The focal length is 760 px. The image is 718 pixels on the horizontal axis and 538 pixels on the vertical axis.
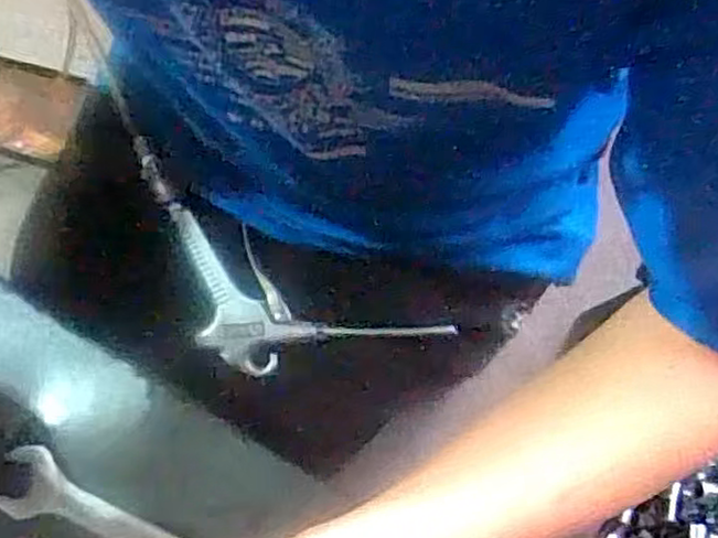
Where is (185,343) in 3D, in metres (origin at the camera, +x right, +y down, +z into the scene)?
(-0.116, 0.050, 0.529)

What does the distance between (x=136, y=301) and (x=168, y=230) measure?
5.3 cm

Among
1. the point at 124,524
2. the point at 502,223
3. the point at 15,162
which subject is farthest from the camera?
the point at 15,162

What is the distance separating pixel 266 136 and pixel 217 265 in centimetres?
15.1

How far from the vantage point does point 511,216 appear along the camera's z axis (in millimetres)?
501

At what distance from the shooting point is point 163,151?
0.531m

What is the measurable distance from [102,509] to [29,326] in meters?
0.106

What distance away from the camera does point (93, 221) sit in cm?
54.8

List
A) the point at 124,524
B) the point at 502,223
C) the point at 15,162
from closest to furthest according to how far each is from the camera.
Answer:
the point at 124,524
the point at 502,223
the point at 15,162

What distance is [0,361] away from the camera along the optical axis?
0.414m

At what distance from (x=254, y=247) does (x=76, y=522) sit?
0.209 meters

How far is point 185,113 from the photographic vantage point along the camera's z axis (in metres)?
0.428

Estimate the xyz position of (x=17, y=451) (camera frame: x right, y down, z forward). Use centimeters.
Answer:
(-16.9, 9.1, 39.7)

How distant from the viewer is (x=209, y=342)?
20.80 inches

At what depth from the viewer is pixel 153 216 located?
535mm

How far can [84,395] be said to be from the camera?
40.7 cm

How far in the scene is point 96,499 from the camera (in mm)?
386

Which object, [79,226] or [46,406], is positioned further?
[79,226]

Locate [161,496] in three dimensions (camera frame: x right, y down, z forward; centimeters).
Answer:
(-9.7, 11.3, 38.7)

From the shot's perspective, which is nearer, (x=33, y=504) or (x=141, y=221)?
(x=33, y=504)

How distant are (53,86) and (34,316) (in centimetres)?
74.3

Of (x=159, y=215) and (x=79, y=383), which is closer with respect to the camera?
(x=79, y=383)

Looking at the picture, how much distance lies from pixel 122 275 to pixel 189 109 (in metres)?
0.163
